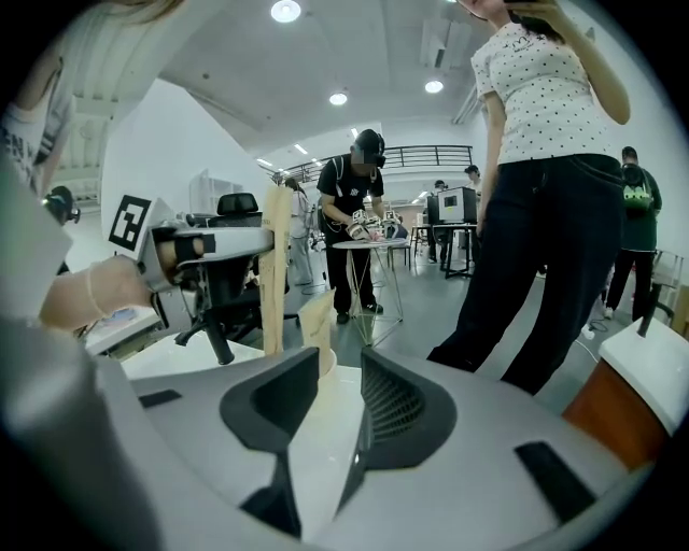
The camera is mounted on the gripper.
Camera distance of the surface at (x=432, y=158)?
443 cm
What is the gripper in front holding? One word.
Nothing
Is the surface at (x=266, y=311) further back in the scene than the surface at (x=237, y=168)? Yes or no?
No
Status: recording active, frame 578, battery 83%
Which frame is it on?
Frame 578
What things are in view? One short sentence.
There are gripper jaws, several people, a black office chair, a small round table, a black-and-white marker, and ceiling lights.
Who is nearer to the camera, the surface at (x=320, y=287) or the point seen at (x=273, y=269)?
The point seen at (x=273, y=269)
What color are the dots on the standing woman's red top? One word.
White; the top is white with black dots.
